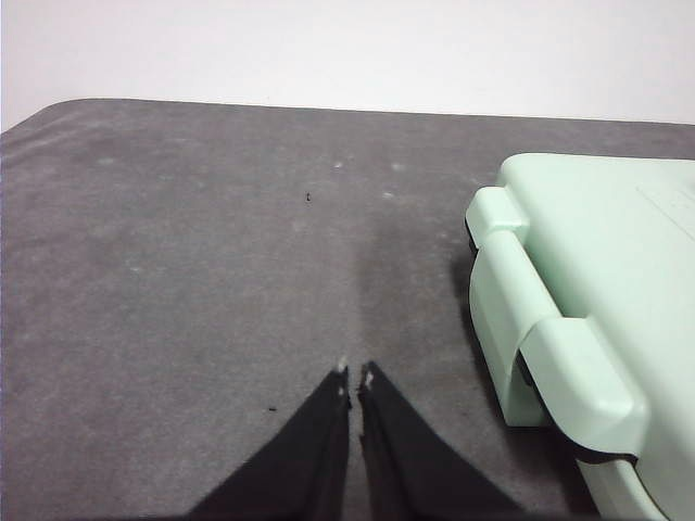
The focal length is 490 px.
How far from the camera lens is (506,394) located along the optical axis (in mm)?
238

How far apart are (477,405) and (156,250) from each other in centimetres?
25.5

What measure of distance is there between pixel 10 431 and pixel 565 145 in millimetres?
602

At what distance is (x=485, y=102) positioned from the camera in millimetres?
691

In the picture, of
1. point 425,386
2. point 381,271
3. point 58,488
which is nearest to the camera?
point 58,488

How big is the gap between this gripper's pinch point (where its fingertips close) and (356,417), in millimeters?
143

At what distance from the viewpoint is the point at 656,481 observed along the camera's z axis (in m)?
0.162

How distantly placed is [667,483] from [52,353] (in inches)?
11.80

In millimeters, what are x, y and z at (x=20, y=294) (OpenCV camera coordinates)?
(-219, 22, 323)

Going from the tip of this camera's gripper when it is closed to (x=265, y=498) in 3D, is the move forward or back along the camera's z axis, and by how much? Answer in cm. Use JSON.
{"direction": "back", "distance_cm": 5.4}

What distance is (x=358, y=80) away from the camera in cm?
66.9

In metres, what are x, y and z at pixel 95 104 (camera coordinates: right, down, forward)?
(-0.345, -0.207, 0.656)

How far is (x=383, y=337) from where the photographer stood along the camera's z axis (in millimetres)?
306

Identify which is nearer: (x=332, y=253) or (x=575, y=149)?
(x=332, y=253)

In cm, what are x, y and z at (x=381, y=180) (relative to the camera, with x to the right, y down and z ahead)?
(2.6, -8.1, 49.6)

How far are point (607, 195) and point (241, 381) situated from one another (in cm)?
23.1

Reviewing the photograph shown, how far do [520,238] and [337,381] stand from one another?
194mm

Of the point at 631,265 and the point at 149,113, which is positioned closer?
the point at 631,265

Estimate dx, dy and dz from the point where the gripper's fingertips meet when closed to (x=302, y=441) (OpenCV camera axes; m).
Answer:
(-0.010, 0.001, -0.039)

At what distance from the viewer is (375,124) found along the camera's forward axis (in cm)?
64.3

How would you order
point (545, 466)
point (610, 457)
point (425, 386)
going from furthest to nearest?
point (425, 386), point (545, 466), point (610, 457)

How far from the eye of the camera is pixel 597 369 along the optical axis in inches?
7.11

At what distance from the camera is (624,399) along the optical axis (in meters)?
0.169

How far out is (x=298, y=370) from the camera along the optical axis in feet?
0.917

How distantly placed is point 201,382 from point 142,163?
0.313 m

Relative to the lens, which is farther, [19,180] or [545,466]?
[19,180]

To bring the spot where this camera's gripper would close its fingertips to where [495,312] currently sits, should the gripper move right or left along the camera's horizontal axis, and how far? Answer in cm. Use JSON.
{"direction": "right", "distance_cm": 6.9}
